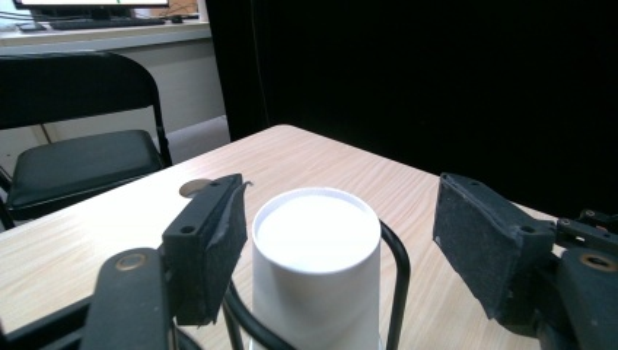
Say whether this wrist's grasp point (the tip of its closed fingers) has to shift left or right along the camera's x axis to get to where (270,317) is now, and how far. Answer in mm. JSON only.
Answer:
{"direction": "left", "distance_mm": 27}

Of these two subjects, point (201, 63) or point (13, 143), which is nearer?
point (13, 143)

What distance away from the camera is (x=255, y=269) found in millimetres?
143

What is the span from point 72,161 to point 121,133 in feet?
0.68

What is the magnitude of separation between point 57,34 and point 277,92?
84.7 centimetres

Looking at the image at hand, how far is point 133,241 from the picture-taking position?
0.35 m

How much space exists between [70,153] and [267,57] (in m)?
0.84

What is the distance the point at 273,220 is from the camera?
154 mm

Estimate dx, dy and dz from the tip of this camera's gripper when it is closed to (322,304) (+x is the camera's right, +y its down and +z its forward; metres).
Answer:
(-0.004, 0.045, 0.014)

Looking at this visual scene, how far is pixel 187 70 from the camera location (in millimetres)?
1491

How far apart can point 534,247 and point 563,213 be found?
1.03 m

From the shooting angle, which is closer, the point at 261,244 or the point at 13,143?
the point at 261,244

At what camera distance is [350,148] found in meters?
0.55

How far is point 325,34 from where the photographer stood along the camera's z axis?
1.20 m

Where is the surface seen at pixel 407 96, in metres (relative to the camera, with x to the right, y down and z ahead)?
(0.330, -0.264, 1.066)

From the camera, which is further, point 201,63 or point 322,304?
point 201,63

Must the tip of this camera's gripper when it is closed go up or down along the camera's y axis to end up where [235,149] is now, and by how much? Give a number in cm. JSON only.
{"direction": "up", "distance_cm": 5.1}

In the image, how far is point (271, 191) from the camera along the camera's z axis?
16.96 inches

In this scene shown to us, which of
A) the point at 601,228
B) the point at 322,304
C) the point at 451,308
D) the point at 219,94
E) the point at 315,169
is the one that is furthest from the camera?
the point at 219,94

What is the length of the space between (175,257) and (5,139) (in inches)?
58.35

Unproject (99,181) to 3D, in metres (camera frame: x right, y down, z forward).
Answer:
(-0.592, 0.018, 0.887)

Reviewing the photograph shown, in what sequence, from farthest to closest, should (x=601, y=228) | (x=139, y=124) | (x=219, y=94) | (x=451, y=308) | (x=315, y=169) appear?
(x=219, y=94)
(x=139, y=124)
(x=315, y=169)
(x=451, y=308)
(x=601, y=228)

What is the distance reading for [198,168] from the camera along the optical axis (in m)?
0.48

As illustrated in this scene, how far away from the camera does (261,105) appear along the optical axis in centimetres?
153.4

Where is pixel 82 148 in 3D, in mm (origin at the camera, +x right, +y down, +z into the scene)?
(-751, -90, 1038)

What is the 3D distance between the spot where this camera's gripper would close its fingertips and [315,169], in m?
0.37

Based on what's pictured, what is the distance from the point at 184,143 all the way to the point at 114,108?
77.9 cm
